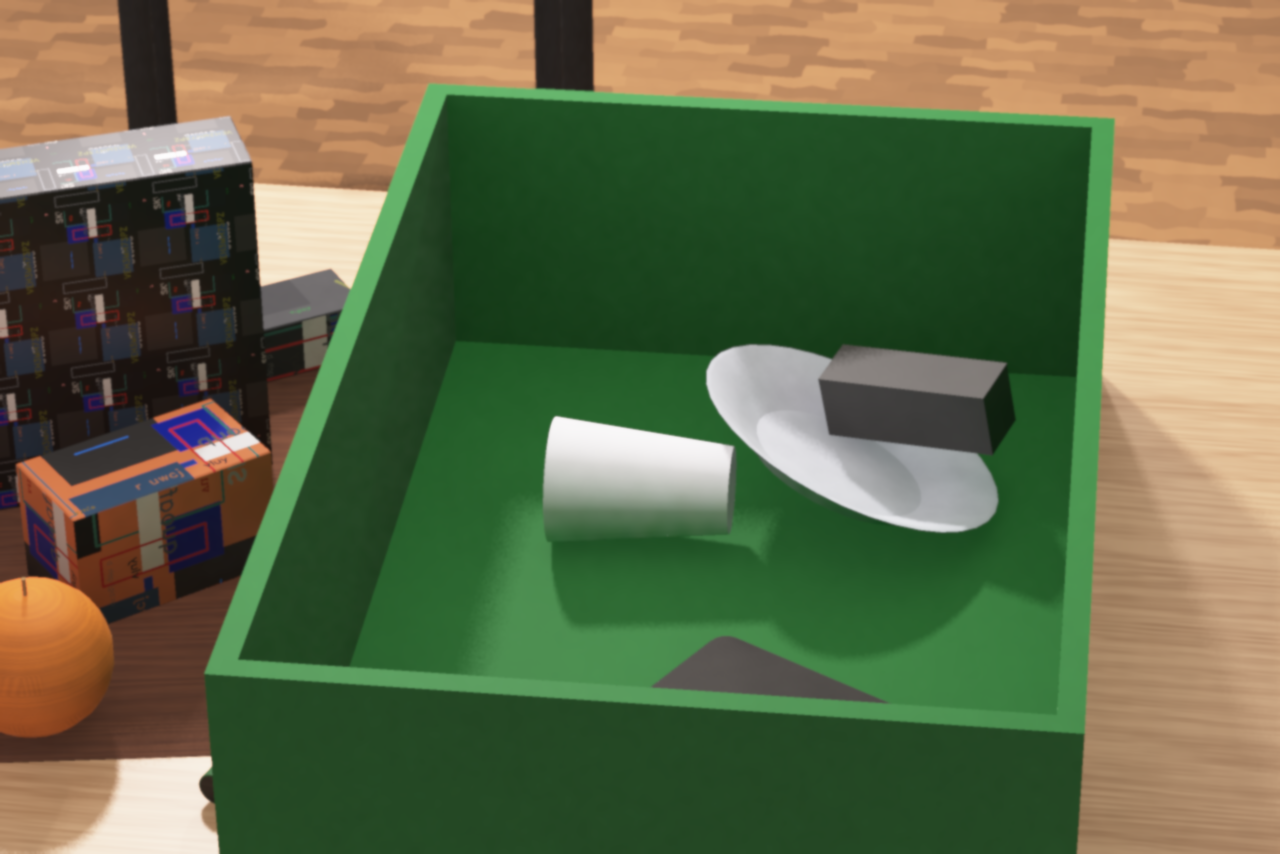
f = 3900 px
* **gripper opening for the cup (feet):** 0.2
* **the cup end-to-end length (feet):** 0.3
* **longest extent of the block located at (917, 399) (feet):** 0.4
